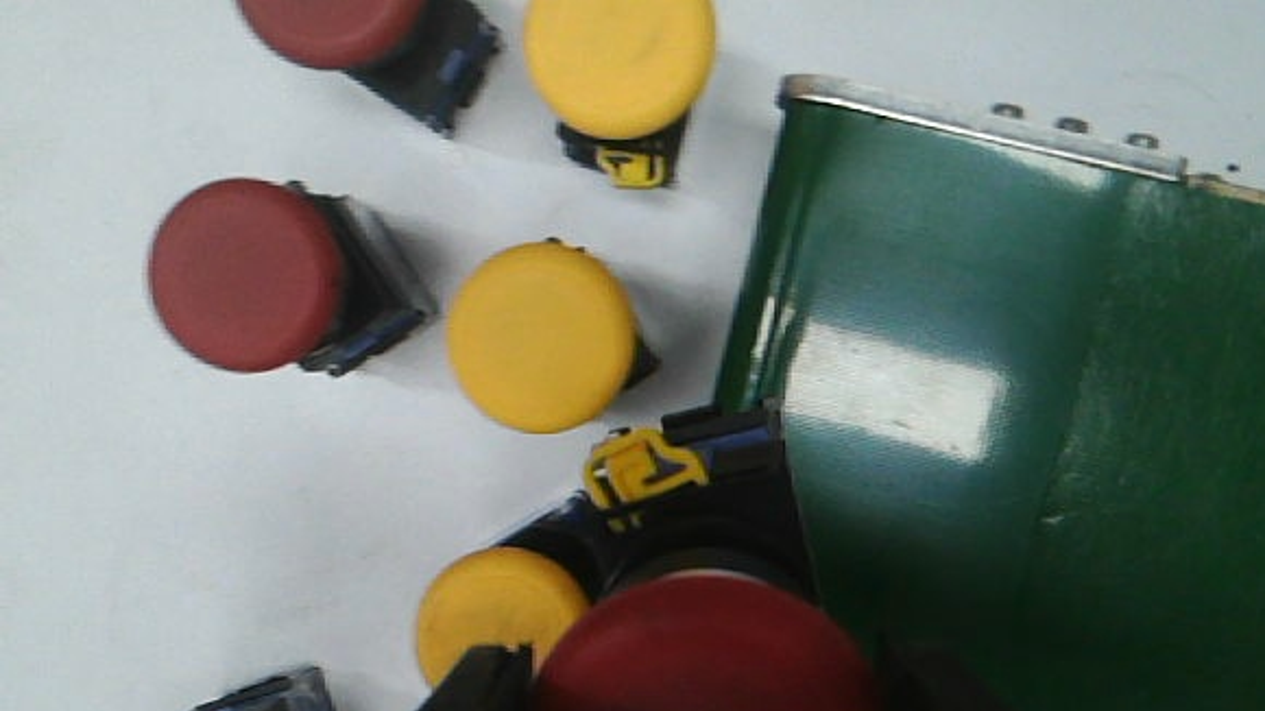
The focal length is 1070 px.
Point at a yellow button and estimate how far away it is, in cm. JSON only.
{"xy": [618, 64], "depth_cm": 21.0}
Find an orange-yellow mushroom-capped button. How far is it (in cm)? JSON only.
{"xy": [539, 326], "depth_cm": 21.5}
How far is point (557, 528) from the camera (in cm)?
26.9
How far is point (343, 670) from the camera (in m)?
0.305
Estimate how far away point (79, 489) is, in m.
0.299
